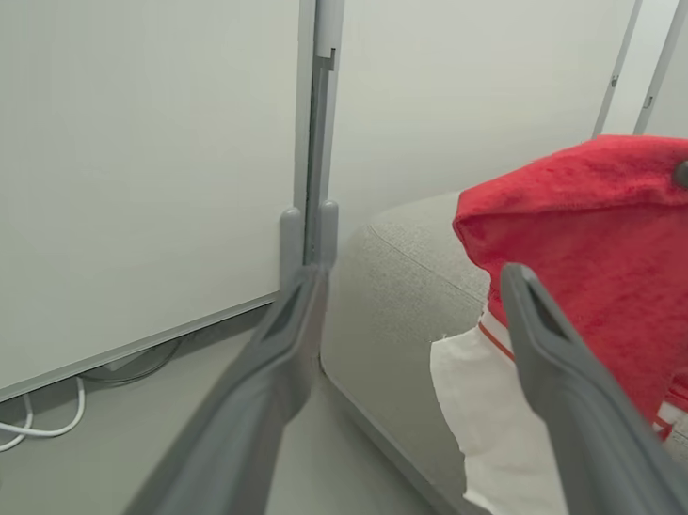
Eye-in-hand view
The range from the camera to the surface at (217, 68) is 25 in.
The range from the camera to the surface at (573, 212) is 8 in.
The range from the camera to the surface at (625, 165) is 7 in.
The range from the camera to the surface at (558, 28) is 40 in.
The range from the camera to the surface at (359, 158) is 33 in.
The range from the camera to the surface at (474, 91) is 37 in.
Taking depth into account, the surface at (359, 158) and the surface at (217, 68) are 12 in apart.
